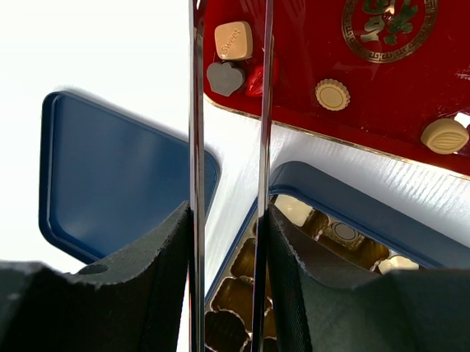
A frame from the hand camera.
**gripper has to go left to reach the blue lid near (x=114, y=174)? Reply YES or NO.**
YES

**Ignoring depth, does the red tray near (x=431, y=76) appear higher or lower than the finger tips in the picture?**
higher

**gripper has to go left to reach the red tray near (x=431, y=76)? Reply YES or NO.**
NO

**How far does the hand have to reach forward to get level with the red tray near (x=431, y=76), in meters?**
0.096

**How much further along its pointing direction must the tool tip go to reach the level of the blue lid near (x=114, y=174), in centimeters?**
11.8

